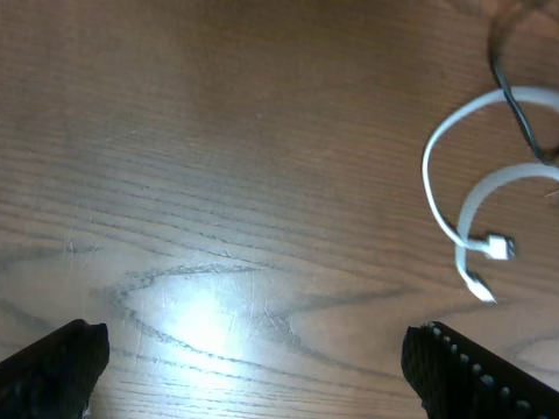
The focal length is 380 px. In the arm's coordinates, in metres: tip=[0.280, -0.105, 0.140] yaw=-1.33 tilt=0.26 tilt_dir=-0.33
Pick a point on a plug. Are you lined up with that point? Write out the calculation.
Plug: at (500, 249)
Spot straight below the gripper: (223, 206)
Gap right in the image: about 0.199 m
Gap up in the image: about -0.037 m
Image right, in the arm's axes = (cos(yaw), sin(yaw)) = (cos(-1.33), sin(-1.33)) = (0.238, -0.971)
Image up, in the arm's axes = (-sin(yaw), cos(yaw)) = (0.971, 0.238)
Move = gap right * image right + gap up * image up = 0.199 * (0.238, -0.971) + (-0.037) * (0.971, 0.238) = (0.011, -0.202) m
New position = tip + move = (0.280, -0.105) + (0.011, -0.202) = (0.291, -0.307) m
Length of the move = sqrt(0.011^2 + (-0.202)^2) = 0.202 m
Lined up (within 0.02 m)? 0.202 >= 0.02, so no
